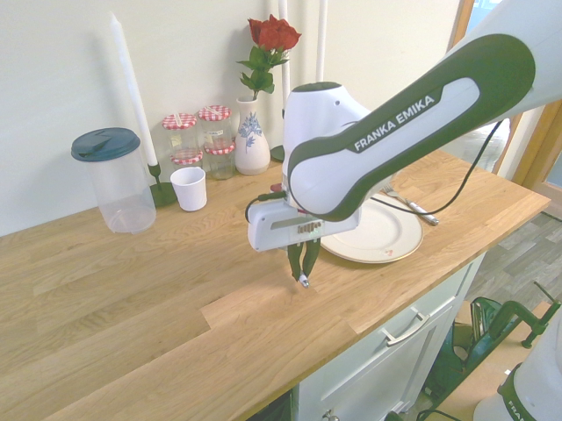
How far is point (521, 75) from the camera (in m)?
0.260
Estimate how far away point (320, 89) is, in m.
0.445
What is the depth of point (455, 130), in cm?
29.3
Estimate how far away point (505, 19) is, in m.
0.269
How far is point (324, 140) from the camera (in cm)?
36.6
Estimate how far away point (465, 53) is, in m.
0.273
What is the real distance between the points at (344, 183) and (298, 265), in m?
0.292
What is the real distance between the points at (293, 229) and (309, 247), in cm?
6.4
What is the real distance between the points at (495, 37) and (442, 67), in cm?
4.0
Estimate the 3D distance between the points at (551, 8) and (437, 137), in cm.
11.5
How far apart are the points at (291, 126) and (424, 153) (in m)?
0.206
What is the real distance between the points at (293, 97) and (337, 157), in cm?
14.8
